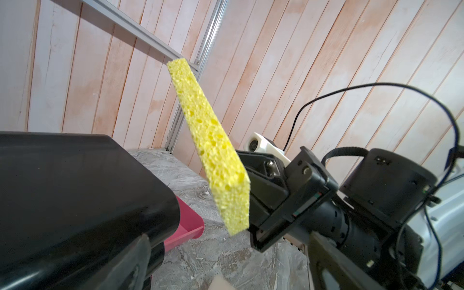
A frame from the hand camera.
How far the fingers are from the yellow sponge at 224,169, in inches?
1.9in
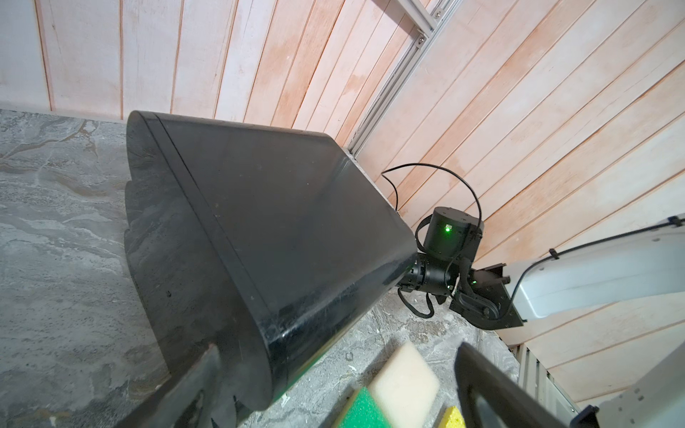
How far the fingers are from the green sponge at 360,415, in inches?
9.3in
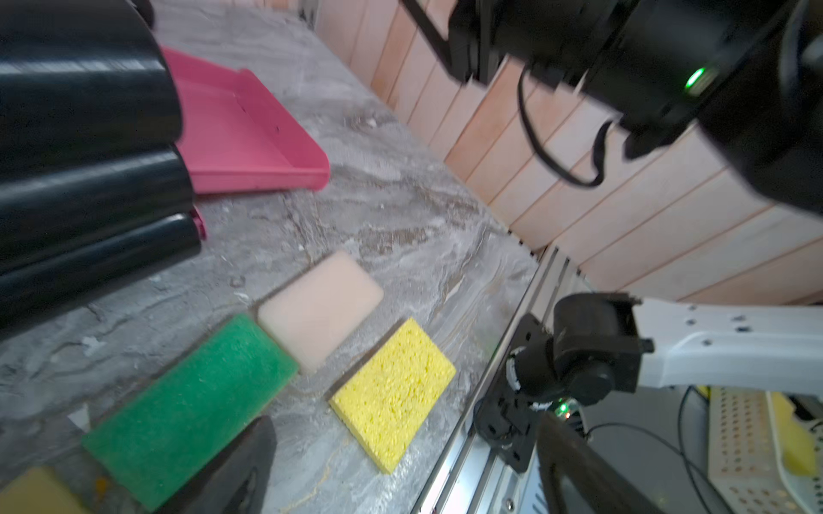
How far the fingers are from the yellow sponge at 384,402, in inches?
7.3in
